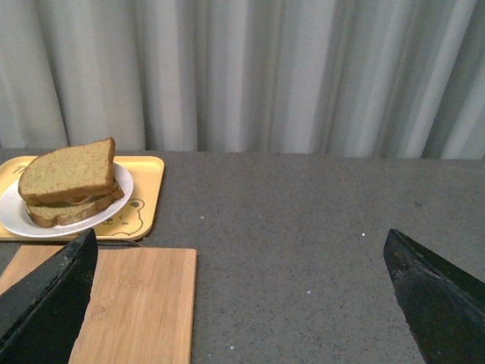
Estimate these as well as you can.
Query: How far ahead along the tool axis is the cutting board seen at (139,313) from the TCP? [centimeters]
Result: Around 16.8 centimeters.
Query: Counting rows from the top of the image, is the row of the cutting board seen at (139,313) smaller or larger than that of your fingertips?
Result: Larger.
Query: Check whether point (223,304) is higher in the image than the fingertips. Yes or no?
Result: No.
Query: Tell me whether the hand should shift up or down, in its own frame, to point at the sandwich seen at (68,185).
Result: Down.
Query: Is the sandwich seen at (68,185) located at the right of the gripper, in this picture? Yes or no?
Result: No.
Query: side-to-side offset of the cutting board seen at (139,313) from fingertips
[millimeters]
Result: Left 80 millimeters.
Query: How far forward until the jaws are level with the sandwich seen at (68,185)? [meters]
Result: Around 0.332 meters.
